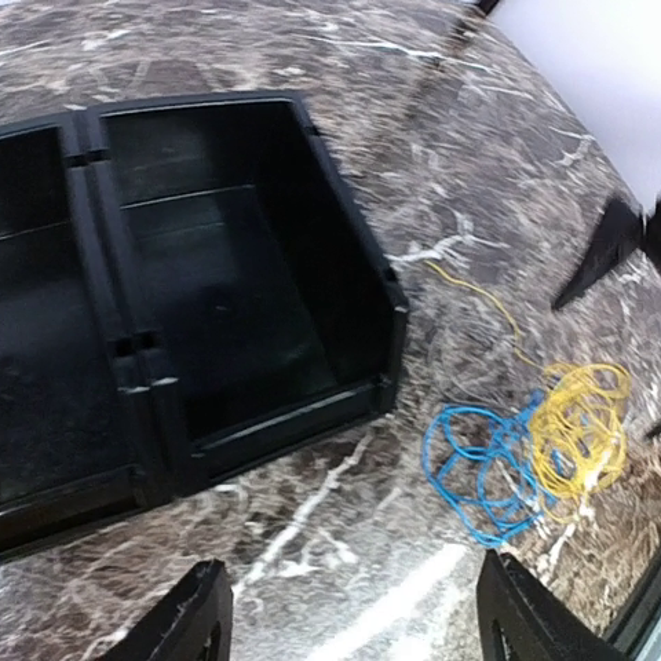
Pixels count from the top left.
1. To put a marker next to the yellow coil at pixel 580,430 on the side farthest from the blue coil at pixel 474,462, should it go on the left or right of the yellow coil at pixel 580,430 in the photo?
Right
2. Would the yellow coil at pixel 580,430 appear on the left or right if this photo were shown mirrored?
Left
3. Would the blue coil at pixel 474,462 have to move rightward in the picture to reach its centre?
No
